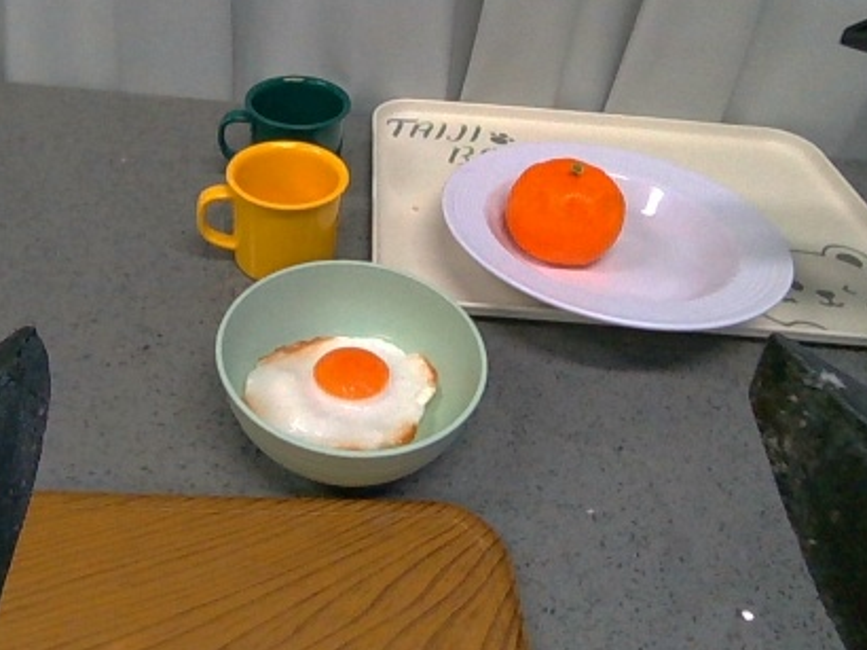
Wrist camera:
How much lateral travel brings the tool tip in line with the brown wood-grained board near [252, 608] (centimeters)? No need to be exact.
4 to the left
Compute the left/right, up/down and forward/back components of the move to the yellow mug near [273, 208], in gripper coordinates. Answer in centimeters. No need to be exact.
3 to the left; 19 down; 36 forward
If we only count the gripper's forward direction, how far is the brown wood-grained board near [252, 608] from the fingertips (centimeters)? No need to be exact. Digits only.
14
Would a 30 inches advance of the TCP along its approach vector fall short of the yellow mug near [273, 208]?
no
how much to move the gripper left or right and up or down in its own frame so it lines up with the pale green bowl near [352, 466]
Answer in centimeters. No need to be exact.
1 to the right; 22 down
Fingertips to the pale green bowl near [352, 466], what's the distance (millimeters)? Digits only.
290
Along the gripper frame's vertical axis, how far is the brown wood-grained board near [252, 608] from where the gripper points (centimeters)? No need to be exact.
25 down
